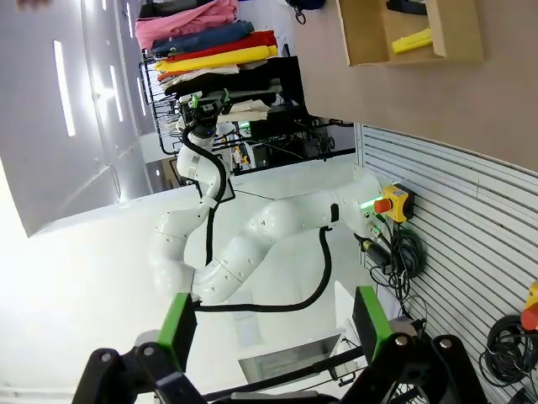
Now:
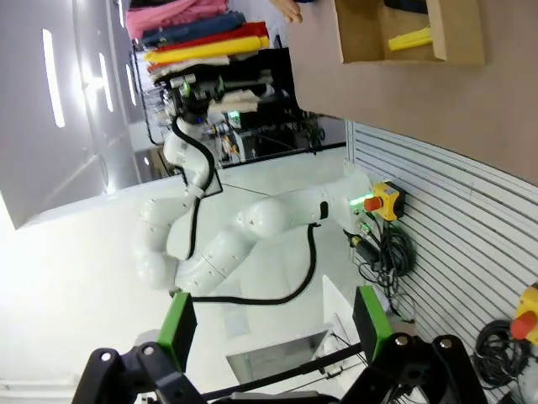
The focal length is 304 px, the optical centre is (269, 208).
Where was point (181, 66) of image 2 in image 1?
[192, 75]
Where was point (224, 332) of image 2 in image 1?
[236, 340]
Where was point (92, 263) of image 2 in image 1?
[104, 270]
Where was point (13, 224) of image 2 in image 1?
[25, 231]
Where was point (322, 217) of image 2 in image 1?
[333, 220]
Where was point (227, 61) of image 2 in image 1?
[236, 70]
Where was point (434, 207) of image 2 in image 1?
[443, 207]
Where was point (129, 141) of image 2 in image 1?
[141, 152]
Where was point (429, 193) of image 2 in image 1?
[437, 193]
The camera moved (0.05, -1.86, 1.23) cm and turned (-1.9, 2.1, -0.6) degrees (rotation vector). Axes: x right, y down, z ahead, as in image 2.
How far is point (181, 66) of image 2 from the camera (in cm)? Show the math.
Same point in image 1: (192, 75)
Lens distortion: too large to triangulate
Depth ≈ 166.2 cm
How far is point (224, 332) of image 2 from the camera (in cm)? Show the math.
Same point in image 1: (236, 340)
Lens distortion: too large to triangulate
Depth ≈ 222.0 cm
